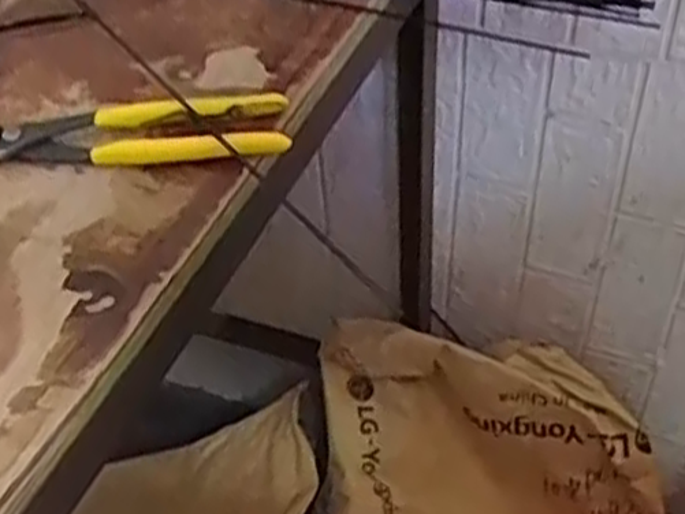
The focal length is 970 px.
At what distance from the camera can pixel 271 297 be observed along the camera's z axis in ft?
3.590

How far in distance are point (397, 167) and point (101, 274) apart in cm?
48.0

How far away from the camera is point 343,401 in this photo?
3.295 ft

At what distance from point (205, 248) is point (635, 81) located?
1.297 ft

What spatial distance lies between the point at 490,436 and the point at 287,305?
269 mm

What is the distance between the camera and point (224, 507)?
3.188 ft

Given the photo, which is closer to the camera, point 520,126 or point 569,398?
point 520,126

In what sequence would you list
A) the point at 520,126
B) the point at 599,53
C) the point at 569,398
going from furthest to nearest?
the point at 569,398
the point at 520,126
the point at 599,53

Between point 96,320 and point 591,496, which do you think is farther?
point 591,496

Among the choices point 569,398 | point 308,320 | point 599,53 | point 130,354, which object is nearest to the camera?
point 130,354

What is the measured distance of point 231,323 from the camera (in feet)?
3.747

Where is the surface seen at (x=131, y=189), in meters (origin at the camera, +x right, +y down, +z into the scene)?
(-0.112, -0.036, 0.521)

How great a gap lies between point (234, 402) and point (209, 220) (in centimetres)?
73.9

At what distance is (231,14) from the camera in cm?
62.7

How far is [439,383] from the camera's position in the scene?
0.977 meters

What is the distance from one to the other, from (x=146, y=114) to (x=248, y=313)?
1.952 feet

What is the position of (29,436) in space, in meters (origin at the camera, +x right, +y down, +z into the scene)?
(-0.132, 0.076, 0.415)

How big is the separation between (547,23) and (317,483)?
0.504 m

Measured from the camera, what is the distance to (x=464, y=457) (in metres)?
1.022

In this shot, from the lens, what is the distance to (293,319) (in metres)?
1.106

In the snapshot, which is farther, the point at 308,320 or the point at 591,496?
the point at 308,320

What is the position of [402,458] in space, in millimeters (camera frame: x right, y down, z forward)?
(64, 214, 1030)

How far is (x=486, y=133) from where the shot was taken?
2.740 feet
